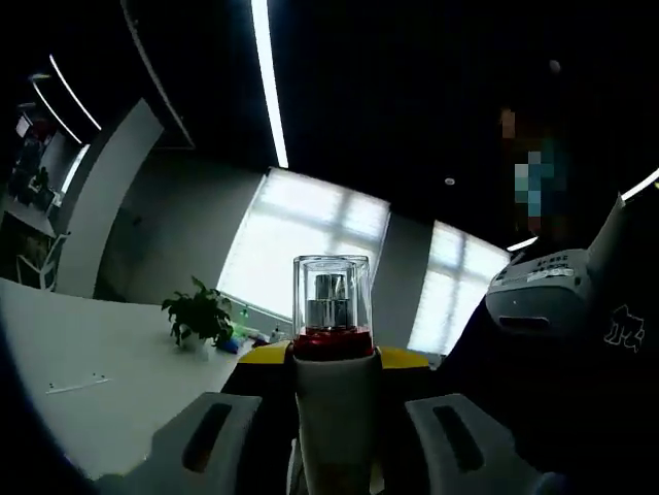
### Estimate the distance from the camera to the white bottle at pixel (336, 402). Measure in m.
The white bottle at pixel (336, 402) appears at a camera distance of 0.08 m.

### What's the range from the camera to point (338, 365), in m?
In camera coordinates, point (338, 365) has a depth of 0.08 m.

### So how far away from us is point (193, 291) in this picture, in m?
In camera coordinates, point (193, 291) has a depth of 2.29 m.

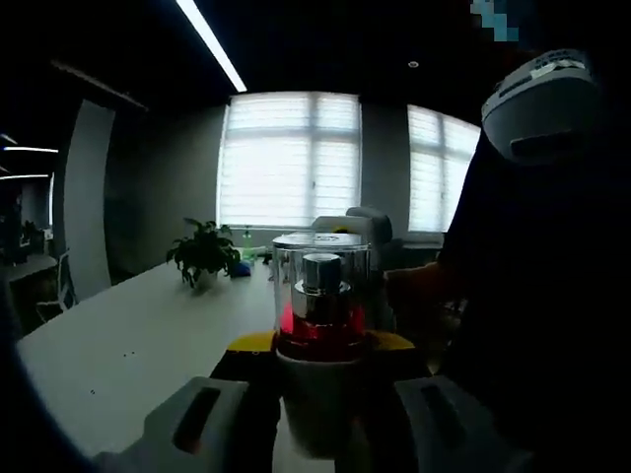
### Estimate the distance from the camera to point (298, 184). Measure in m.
Point (298, 184) appears at a camera distance of 2.44 m.

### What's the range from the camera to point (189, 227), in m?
In camera coordinates, point (189, 227) has a depth of 2.38 m.

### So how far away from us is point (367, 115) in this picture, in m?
In camera coordinates, point (367, 115) has a depth of 2.29 m.

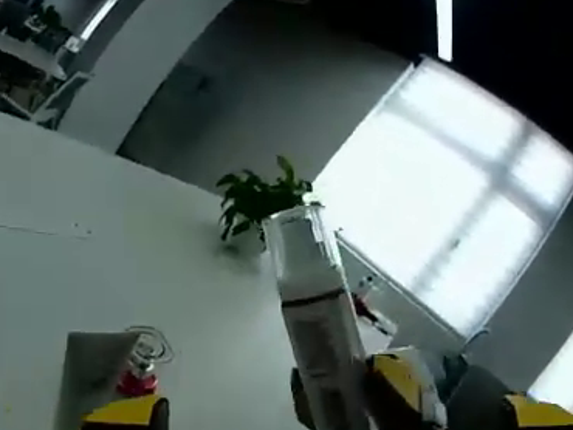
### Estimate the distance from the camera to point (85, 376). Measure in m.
Point (85, 376) appears at a camera distance of 0.17 m.

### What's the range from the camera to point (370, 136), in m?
In camera coordinates, point (370, 136) has a depth of 2.67 m.

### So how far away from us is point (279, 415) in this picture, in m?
In camera coordinates, point (279, 415) has a depth of 0.48 m.

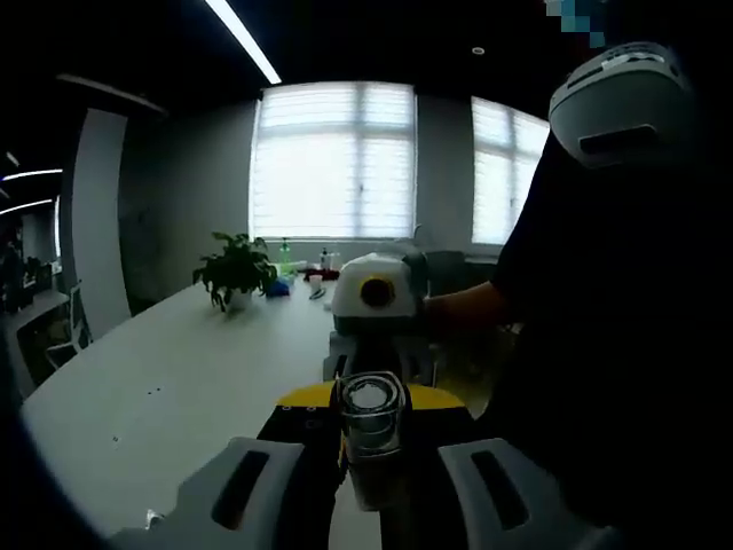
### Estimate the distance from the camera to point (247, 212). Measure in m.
Point (247, 212) appears at a camera distance of 2.34 m.

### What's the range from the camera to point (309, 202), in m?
In camera coordinates, point (309, 202) has a depth of 2.40 m.

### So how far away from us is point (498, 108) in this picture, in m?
In camera coordinates, point (498, 108) has a depth of 2.12 m.

